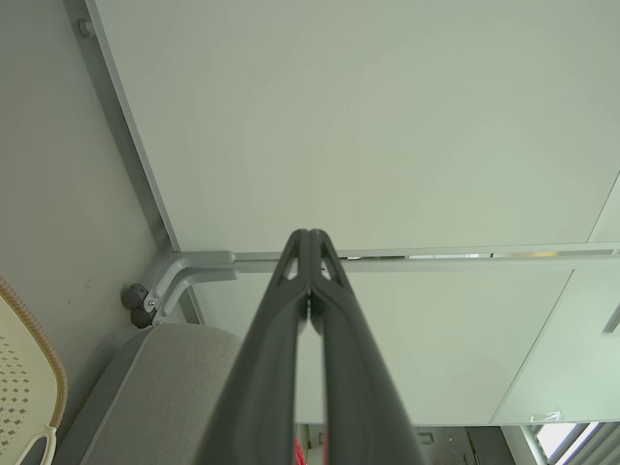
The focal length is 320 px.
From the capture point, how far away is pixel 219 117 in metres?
0.682

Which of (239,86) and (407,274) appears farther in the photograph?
(407,274)

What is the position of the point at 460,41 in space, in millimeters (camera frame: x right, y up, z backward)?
(282, 357, -580)

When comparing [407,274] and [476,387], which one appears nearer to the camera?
[407,274]

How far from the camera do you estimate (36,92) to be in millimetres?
523

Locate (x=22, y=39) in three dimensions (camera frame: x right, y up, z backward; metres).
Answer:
(-0.493, 0.332, -0.489)

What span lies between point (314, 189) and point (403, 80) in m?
0.307

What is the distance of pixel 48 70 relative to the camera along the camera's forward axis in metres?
0.548

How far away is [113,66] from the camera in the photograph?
24.56 inches

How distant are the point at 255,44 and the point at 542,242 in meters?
0.862

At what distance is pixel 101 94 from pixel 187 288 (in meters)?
0.590

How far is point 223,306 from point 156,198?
16.56 inches

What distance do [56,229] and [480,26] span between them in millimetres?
874

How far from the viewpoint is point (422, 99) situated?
0.646m

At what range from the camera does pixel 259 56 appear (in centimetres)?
60.8

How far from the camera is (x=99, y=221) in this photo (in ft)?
2.248

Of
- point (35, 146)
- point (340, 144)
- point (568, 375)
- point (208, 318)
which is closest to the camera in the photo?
point (35, 146)

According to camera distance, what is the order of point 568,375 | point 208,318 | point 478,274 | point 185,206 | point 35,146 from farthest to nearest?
point 568,375 > point 208,318 > point 478,274 > point 185,206 > point 35,146

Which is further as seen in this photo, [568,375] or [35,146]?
[568,375]

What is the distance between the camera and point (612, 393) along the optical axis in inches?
50.82

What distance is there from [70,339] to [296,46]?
0.723 meters

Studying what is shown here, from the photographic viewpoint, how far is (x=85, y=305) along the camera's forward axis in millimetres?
638

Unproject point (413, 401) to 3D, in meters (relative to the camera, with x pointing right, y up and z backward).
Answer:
(0.432, -0.702, -1.335)
